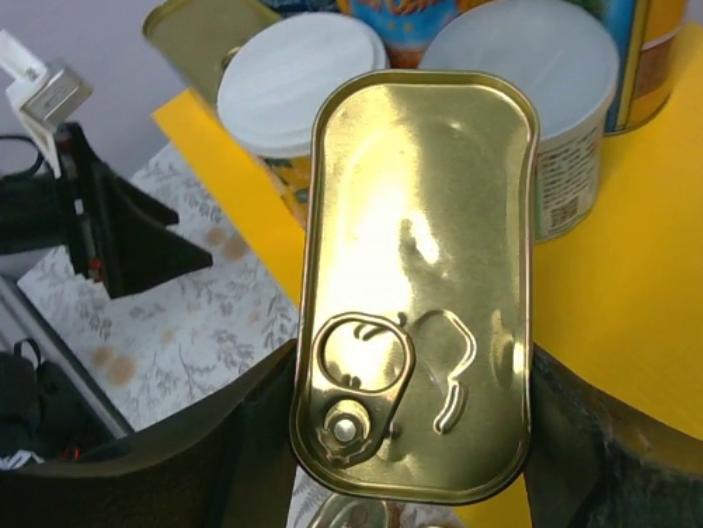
narrower than 0.98 inches, the gold tin at x=416, y=285? no
What is the longest dimension of the gold tin at x=416, y=285 in inches? 3.9
